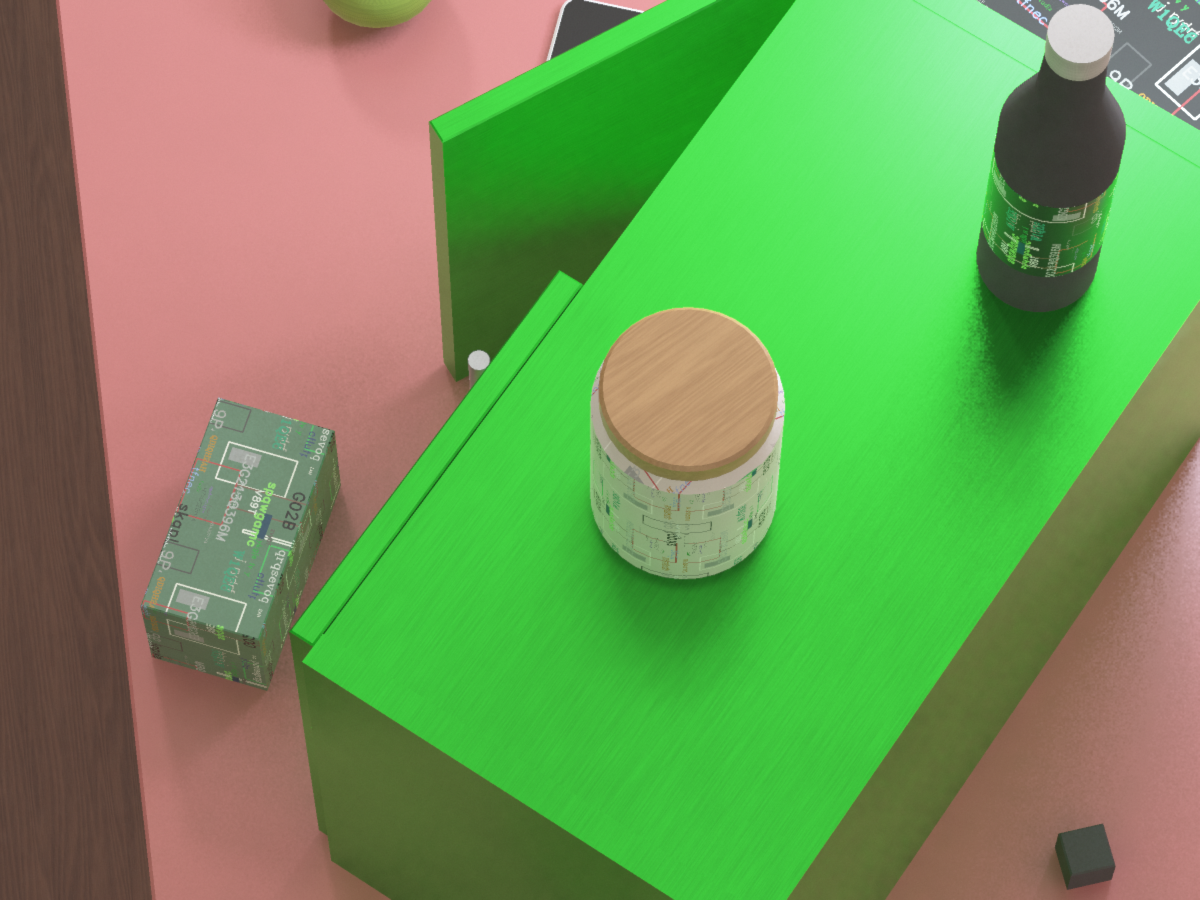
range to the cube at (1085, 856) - 2.58 m.
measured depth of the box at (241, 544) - 2.59 m.
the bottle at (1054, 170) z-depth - 2.27 m.
